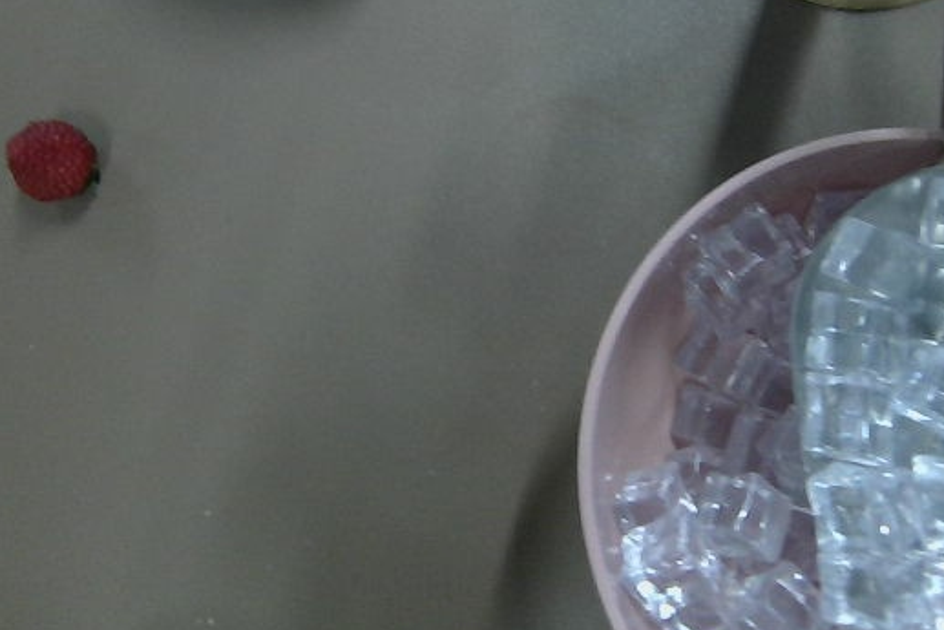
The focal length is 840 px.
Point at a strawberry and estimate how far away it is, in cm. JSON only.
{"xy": [53, 161], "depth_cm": 32.2}
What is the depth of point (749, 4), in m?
0.360
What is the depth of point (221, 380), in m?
0.333
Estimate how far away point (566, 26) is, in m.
0.358
